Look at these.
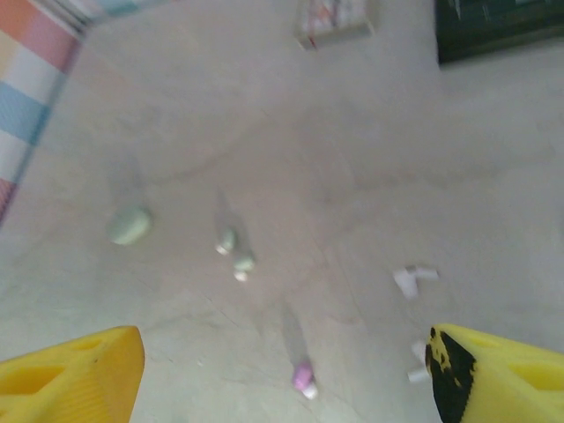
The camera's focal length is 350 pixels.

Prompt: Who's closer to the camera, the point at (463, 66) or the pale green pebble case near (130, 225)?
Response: point at (463, 66)

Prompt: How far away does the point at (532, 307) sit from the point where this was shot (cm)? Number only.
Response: 24.0

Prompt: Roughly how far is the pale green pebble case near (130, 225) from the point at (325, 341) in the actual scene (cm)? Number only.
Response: 27.2

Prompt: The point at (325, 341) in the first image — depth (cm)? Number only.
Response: 29.6

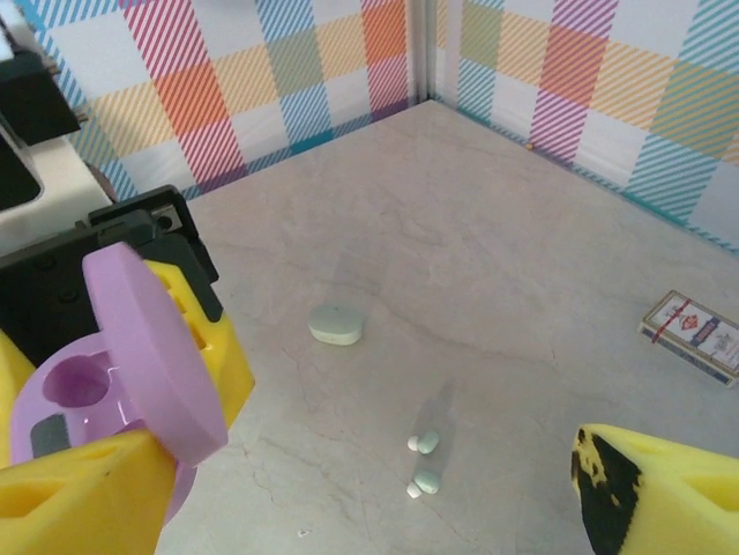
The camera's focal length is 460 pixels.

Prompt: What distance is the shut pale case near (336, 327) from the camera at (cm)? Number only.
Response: 47.0

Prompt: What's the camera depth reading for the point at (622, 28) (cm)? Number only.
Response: 53.3

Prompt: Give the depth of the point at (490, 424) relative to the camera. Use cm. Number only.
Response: 40.6

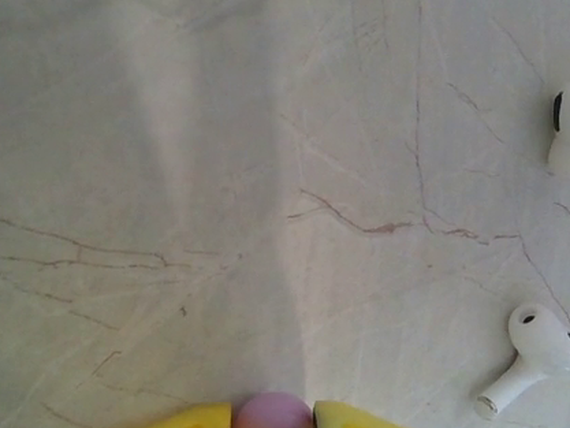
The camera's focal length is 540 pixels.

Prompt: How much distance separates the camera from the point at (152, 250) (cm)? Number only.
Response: 7.9

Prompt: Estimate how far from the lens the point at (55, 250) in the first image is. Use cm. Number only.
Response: 52.0

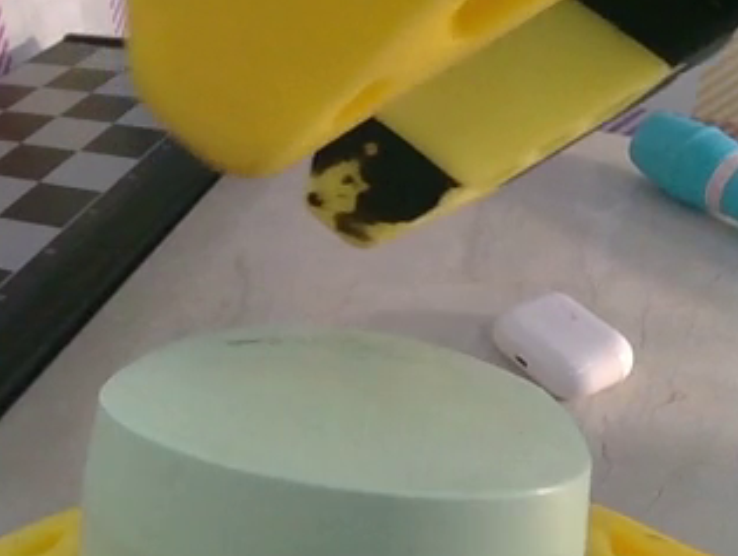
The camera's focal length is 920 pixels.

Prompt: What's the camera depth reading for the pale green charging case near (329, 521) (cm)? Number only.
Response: 5.6

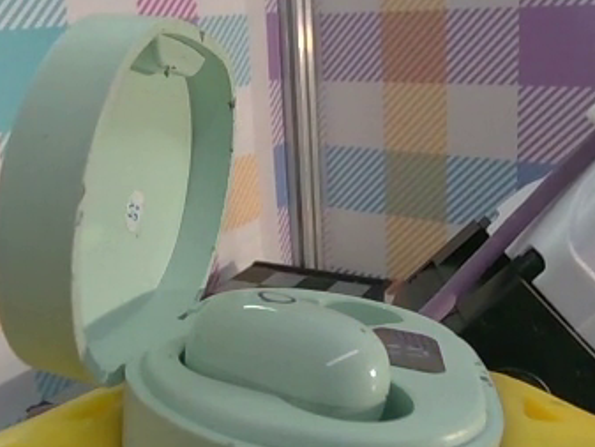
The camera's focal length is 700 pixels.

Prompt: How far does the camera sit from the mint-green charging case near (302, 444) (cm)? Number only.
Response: 5.8

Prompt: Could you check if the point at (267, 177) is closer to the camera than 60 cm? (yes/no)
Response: no

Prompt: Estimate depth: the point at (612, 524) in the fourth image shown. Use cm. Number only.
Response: 8.2

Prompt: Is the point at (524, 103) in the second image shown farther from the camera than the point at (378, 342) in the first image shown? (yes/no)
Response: yes

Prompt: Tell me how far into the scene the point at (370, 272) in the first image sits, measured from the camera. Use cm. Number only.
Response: 29.8

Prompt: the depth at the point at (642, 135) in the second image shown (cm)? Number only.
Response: 57.0

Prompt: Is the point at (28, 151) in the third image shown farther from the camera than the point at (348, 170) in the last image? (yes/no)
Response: no

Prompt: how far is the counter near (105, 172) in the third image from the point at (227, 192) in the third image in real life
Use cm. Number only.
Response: 1.9

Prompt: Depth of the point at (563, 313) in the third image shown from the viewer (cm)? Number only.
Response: 15.5

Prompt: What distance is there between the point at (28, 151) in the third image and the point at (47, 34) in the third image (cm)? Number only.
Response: 1.5

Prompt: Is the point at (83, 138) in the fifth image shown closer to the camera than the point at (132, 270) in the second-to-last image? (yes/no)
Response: yes

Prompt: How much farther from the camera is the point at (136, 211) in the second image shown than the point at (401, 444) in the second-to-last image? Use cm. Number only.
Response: 9.9

